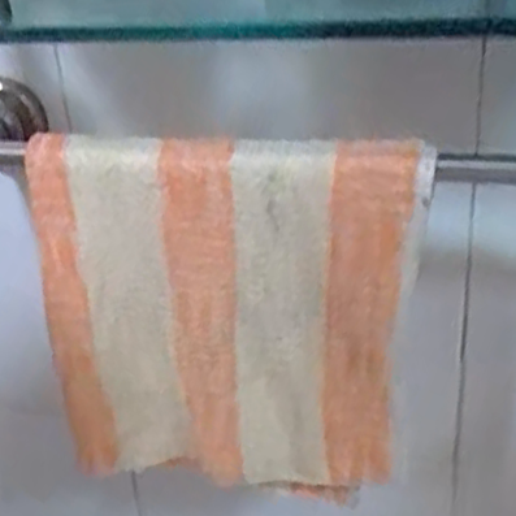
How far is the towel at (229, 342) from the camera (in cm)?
43.7
